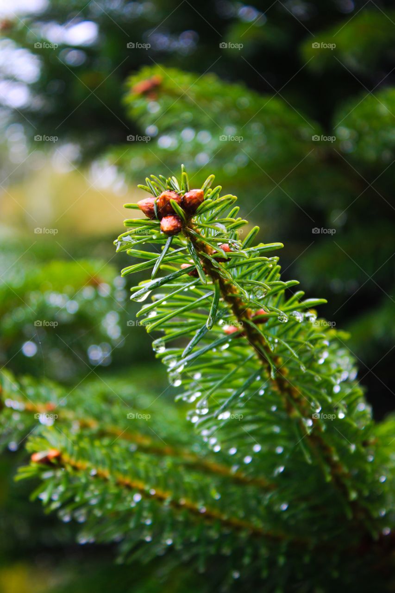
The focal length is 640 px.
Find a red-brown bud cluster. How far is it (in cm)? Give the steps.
Location: (168, 209)
Edges: (145, 215), (203, 198)
Size in pixels = √((203 − 145)² + (215 − 198)²) = 60 px
Physical size ≈ 1.6 cm
Depth = focal length × physical size ÷ size in pixels = 640 × 1.6 ÷ 60 = 17.1 cm
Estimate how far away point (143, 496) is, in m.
0.235
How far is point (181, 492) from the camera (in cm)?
24.0
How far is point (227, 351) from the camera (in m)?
0.211
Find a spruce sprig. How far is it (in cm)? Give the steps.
Location: (246, 338)
Edges: (142, 187), (371, 528)
Size in pixels = √((371 − 142)² + (528 − 187)²) = 411 px
Physical size ≈ 13.0 cm
Depth = focal length × physical size ÷ size in pixels = 640 × 13.0 ÷ 411 = 20.2 cm
